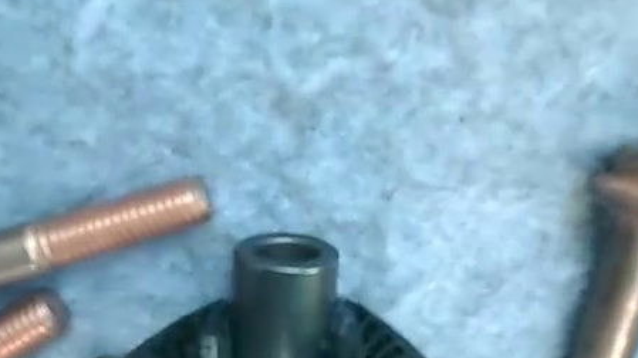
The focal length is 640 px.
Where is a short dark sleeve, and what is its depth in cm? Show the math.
Position in the image: (282, 273)
Endpoints: (229, 337), (325, 346)
Size in the image = sqrt((325 - 229)^2 + (346 - 337)^2) = 96 px
True size ≈ 1.6 cm
Depth = focal length * true size / size in the image = 640 * 1.6 / 96 = 10.7 cm
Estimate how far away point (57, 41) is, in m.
0.104
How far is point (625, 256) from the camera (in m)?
0.107
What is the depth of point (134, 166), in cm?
11.0
